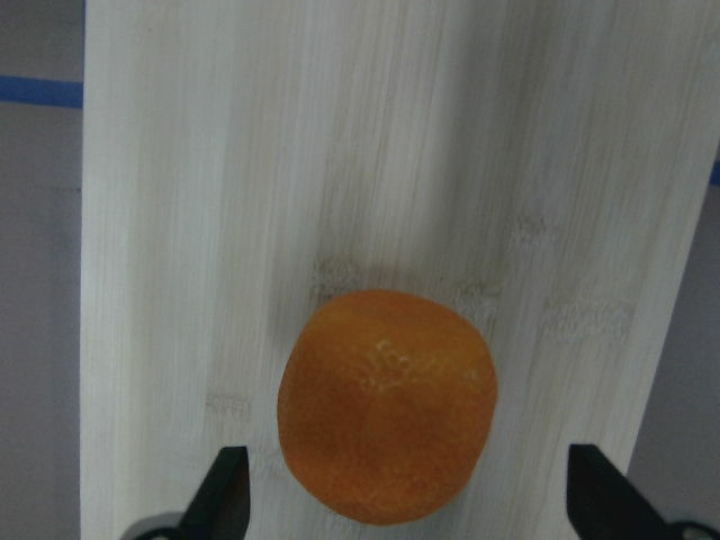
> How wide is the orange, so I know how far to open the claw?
The orange: about 6.4 cm.
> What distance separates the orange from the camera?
Somewhere near 14.4 cm.
